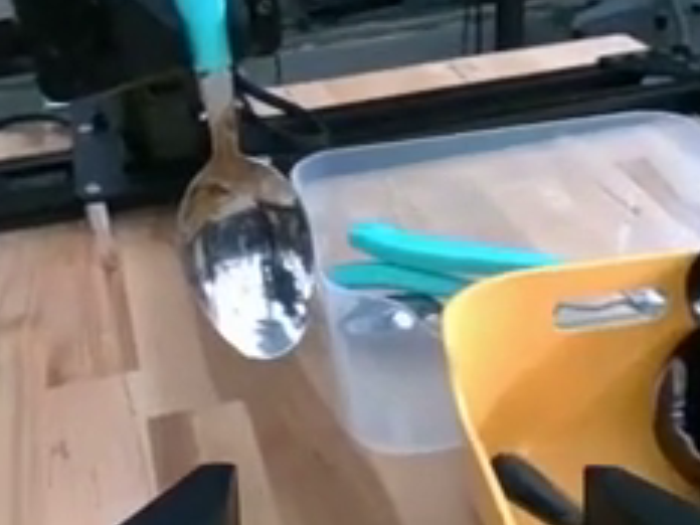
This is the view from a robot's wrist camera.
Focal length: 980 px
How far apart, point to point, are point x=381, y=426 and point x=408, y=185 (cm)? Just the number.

24.3

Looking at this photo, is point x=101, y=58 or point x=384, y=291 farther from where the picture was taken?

point x=384, y=291

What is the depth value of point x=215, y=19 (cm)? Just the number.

24.3

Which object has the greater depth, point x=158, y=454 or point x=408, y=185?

point x=408, y=185

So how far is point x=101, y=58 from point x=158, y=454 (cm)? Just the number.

18.6

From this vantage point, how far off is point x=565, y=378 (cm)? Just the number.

37.4

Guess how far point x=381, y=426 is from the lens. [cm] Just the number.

41.1

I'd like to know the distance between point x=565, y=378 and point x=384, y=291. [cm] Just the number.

12.4

